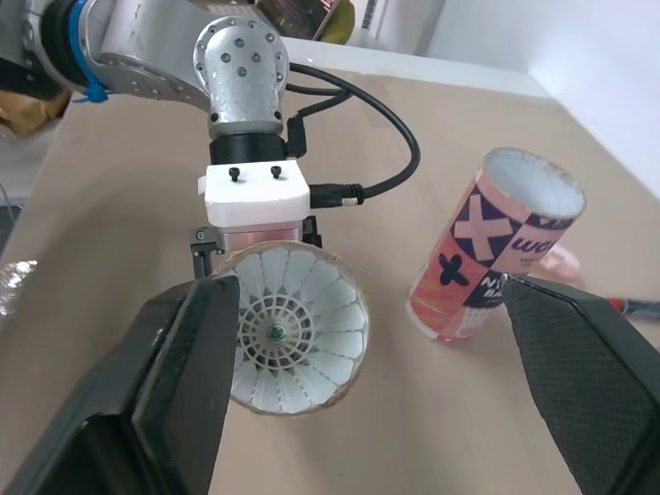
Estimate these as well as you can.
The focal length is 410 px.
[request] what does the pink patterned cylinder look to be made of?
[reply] Cardboard or similar, by the look
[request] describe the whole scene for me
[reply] Two dark gripper fingers frame a tan work surface with a pale wall behind it. Another silver robot arm with a white coupling and a black cable reaches in, with a round white ribbed object at its end. A pink patterned cylinder stands to the right, with a few partly hidden items near it.
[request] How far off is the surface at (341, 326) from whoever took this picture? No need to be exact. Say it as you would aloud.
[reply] One hundred sixty-eight millimetres.
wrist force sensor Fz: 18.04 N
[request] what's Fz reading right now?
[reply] 18.04 N
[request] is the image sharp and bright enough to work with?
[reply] Yes, it's evenly lit and mostly clear, though a bit soft in fine detail.
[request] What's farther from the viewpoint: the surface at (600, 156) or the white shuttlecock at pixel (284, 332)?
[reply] The surface at (600, 156).
